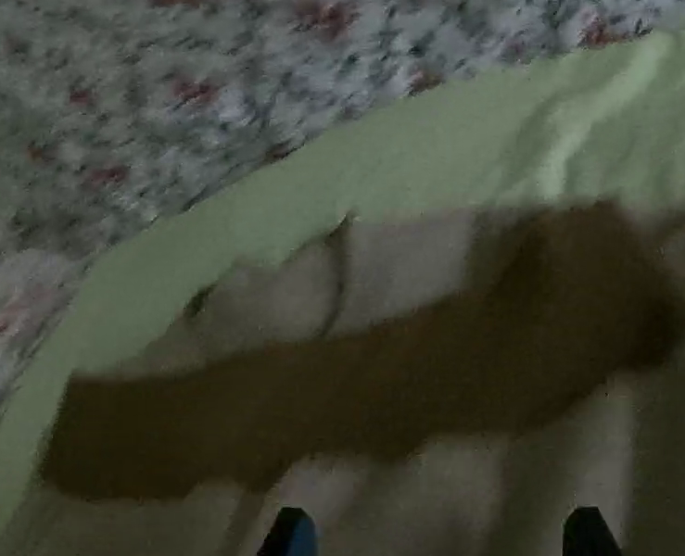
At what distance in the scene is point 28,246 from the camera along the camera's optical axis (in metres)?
0.646

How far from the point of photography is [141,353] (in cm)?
38.5

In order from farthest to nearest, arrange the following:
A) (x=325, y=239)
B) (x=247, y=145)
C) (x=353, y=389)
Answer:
(x=247, y=145), (x=325, y=239), (x=353, y=389)

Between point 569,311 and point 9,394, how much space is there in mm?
619

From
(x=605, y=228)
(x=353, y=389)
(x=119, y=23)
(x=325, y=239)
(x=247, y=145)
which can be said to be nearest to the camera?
(x=605, y=228)

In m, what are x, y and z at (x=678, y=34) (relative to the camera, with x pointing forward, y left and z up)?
(0.303, -0.205, 0.169)

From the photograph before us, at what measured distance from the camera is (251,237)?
0.419 metres

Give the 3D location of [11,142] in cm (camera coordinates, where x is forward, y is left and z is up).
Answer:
(58.1, 38.9, 17.2)

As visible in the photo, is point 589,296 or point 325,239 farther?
point 325,239

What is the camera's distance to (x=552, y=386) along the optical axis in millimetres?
184

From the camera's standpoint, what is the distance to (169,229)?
54.5cm

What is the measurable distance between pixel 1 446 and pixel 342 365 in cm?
46.3

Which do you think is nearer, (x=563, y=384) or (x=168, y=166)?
(x=563, y=384)

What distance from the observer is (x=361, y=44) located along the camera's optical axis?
40.7 centimetres

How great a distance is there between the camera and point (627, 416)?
0.159 metres

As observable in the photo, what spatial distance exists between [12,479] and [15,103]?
0.380 meters

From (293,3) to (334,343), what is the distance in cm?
27.1

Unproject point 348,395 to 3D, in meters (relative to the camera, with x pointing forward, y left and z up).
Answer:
(0.243, -0.002, -0.050)

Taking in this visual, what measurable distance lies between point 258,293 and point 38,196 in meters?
0.467

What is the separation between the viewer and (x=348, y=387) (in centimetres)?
24.6

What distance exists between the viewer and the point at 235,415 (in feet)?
0.900

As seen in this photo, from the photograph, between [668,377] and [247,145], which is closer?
[668,377]

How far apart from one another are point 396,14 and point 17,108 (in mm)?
419
